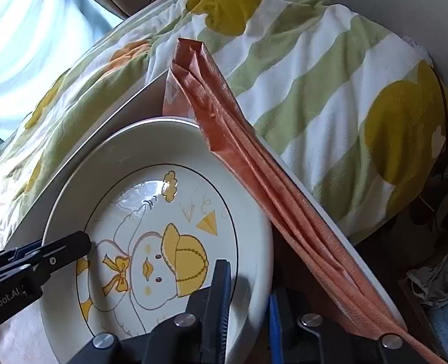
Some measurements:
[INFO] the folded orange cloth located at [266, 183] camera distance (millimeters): 99
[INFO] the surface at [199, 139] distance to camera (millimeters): 142
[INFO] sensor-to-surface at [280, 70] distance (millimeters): 401
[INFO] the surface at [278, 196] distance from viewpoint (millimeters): 97
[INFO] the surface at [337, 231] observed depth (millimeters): 84
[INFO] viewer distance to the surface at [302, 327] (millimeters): 69
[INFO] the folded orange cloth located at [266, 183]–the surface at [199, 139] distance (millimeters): 57
